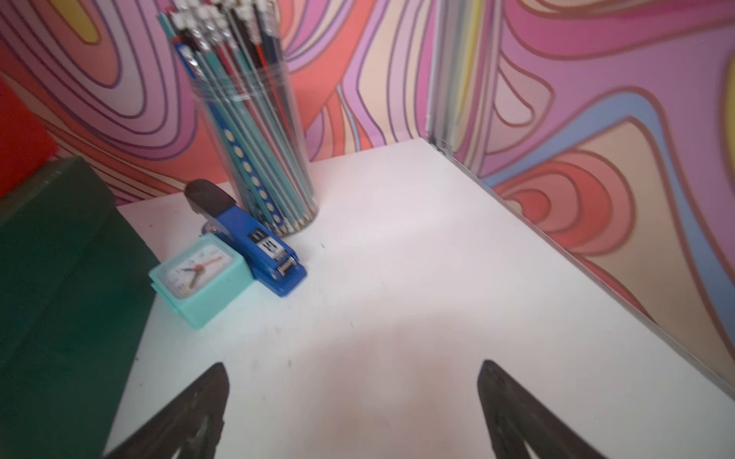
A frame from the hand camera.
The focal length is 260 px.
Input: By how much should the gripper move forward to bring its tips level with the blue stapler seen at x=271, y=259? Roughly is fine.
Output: 12 cm
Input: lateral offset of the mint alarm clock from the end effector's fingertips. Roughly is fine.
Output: 13 cm left
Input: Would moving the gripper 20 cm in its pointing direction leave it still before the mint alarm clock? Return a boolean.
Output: False
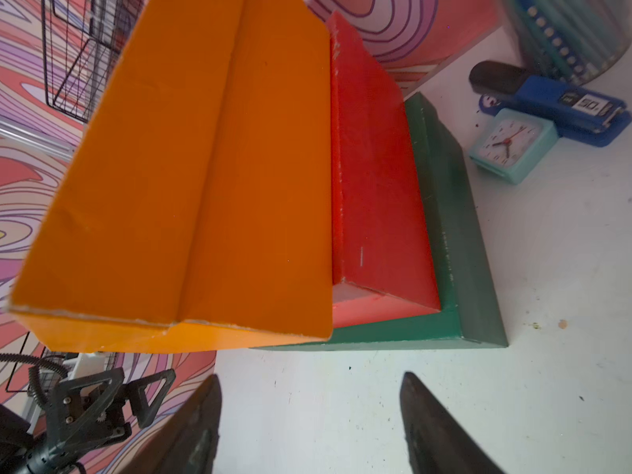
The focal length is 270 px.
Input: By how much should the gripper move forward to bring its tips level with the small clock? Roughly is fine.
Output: 25 cm
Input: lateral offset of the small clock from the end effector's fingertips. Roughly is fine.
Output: 22 cm right
